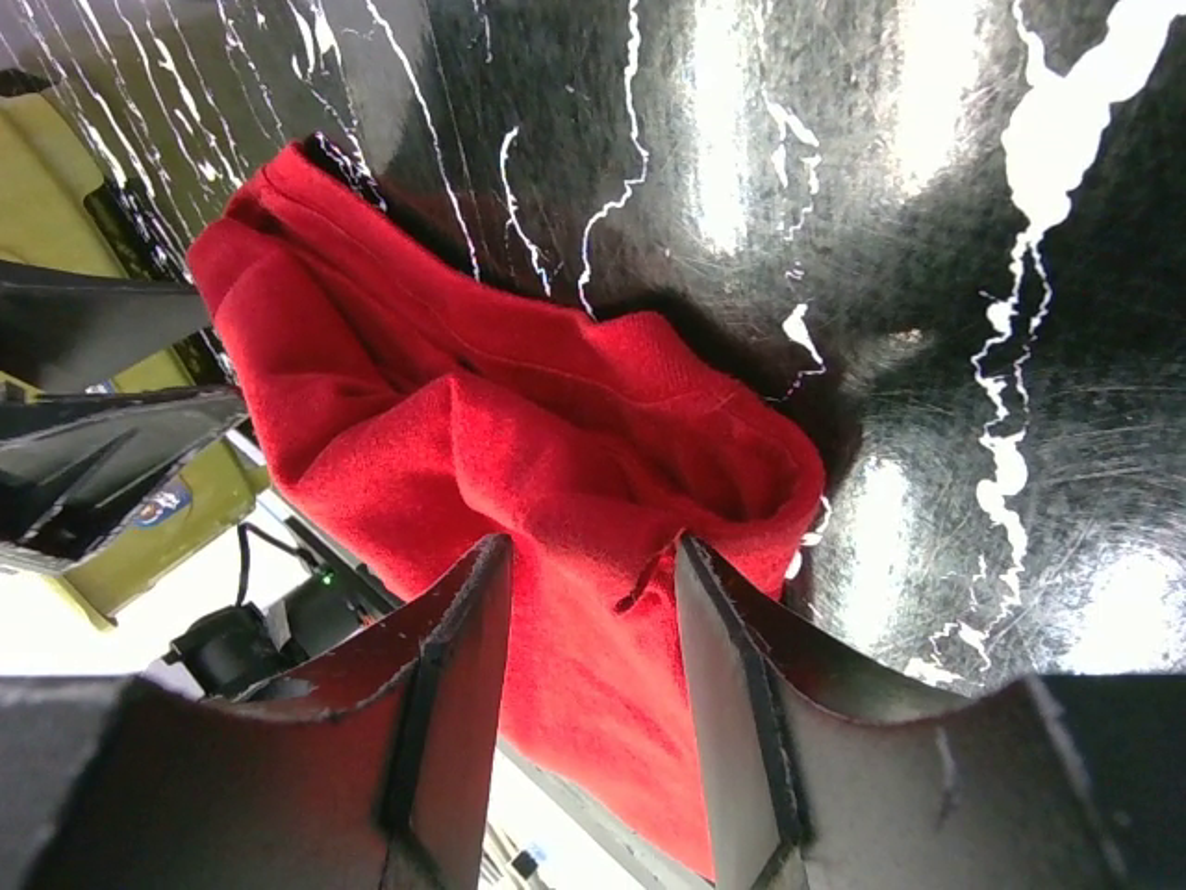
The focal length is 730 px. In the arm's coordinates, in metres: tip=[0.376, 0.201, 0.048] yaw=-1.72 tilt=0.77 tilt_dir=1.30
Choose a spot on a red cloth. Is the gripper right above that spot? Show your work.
Red cloth: at (434, 408)
Going straight down, the gripper lands at: (591, 547)
Gap right in the image ≈ -0.053 m
Gap up in the image ≈ 0.005 m
Image right, in the arm's axes = (cos(yaw), sin(yaw)) = (cos(-1.72), sin(-1.72)) = (-0.149, -0.989)
Image up, in the arm's axes = (-sin(yaw), cos(yaw)) = (0.989, -0.149)
Move = gap right * image right + gap up * image up = -0.053 * (-0.149, -0.989) + 0.005 * (0.989, -0.149) = (0.013, 0.052) m
New position = tip + move = (0.376, 0.201) + (0.013, 0.052) = (0.389, 0.253) m
Length of the move = sqrt(0.013^2 + 0.052^2) = 0.054 m
Lined up (within 0.02 m)? 0.054 >= 0.02, so no
